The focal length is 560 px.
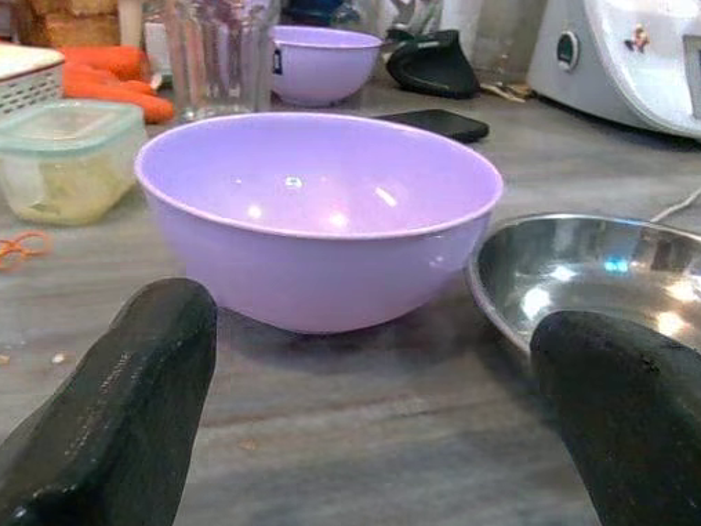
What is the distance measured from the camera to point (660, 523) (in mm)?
70

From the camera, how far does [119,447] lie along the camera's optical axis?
59mm

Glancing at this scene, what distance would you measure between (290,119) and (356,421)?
0.160 m

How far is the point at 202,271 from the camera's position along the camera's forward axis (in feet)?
0.646

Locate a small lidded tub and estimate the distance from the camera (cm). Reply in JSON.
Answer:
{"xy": [65, 158], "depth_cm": 27.2}

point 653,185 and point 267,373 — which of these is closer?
point 267,373

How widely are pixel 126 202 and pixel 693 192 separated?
39.9cm

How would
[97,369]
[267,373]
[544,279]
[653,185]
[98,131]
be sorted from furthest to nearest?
[653,185] > [98,131] > [544,279] > [267,373] > [97,369]

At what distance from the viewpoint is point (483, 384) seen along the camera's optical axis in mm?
206

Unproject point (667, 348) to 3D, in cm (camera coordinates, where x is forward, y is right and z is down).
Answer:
(7.7, 4.4, 1.2)

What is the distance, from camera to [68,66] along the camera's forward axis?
479mm

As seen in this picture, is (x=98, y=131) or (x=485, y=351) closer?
(x=485, y=351)

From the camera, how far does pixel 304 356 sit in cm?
21.2

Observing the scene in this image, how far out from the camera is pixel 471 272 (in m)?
0.222

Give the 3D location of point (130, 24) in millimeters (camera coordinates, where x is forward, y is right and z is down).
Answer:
(566, -221, -239)

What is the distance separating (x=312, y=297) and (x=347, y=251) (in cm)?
2.5

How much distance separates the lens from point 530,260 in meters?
0.257

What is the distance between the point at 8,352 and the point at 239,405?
0.292ft
